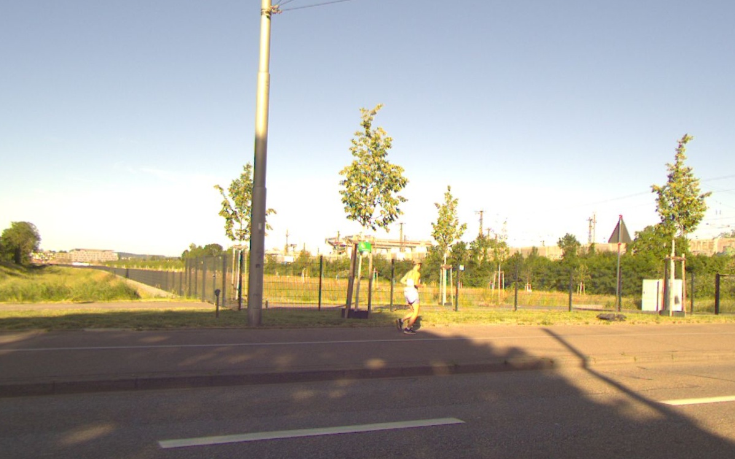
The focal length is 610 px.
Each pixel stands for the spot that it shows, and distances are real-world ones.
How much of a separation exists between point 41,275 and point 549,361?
19017mm

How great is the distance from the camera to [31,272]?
21.8 m

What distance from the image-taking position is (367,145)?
16.5 m

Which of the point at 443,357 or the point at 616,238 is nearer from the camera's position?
the point at 443,357

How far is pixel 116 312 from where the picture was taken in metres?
12.2

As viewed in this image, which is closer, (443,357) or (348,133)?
(443,357)

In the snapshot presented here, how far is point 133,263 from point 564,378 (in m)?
49.0

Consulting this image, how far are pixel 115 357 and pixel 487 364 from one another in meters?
5.72

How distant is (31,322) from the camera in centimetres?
1057

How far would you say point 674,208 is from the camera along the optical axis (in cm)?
2109

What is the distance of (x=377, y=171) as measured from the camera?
16214 mm

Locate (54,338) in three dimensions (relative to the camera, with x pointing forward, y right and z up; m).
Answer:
(9.14, -4.90, -1.62)

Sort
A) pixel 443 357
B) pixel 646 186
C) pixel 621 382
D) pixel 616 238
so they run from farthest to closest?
pixel 646 186 → pixel 616 238 → pixel 443 357 → pixel 621 382

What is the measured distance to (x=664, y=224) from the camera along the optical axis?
70.9ft

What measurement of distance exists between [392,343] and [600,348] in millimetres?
3955

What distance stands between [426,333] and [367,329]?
118 cm

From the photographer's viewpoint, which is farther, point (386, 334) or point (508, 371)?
point (386, 334)

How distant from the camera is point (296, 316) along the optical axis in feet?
43.9

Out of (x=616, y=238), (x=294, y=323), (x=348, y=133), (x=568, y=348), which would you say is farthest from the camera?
(x=616, y=238)

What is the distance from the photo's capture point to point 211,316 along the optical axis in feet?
41.3

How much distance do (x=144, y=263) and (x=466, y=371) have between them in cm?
3782

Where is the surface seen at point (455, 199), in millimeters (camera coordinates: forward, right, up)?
(32505, 4620, 1494)

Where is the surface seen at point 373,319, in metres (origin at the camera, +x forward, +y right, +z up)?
(14.13, 0.14, -2.02)
